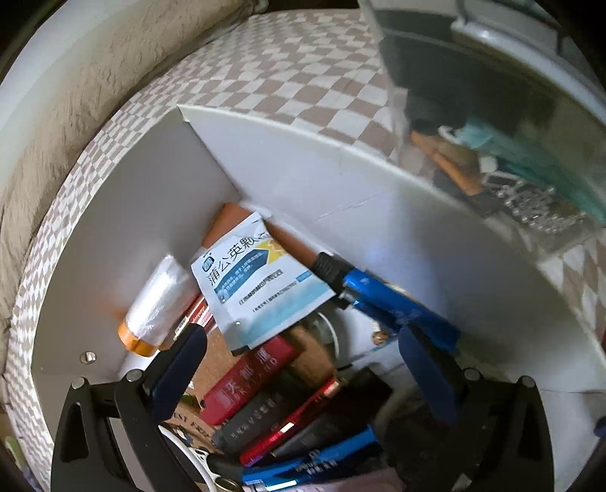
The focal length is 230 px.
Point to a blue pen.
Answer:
(314,460)

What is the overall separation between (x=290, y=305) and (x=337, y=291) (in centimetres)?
3.3

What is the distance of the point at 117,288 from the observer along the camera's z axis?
14.4cm

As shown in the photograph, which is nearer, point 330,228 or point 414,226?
point 414,226

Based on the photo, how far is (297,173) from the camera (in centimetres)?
10.1

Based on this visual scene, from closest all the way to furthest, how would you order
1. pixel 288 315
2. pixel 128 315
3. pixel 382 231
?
pixel 382 231
pixel 288 315
pixel 128 315

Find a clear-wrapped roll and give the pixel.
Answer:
(151,303)

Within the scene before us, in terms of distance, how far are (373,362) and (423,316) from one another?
0.042 metres

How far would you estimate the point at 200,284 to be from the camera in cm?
15.1

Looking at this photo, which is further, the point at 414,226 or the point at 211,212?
the point at 211,212

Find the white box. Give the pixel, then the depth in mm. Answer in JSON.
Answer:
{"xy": [378, 197], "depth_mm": 75}

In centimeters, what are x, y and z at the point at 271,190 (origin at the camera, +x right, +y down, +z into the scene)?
(-1.9, -4.4, 14.4)

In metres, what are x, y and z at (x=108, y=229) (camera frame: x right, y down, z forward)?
(-0.132, -0.021, 0.119)

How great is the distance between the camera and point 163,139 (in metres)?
0.117

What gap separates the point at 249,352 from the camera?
12.0cm

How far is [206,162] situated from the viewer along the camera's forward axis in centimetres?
15.6

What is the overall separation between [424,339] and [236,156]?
14.2cm

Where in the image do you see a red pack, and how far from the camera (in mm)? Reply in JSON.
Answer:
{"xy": [246, 379], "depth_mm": 116}

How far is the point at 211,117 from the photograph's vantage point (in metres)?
0.100

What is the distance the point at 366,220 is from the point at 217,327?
10.8 cm

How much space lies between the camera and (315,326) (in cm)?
13.3
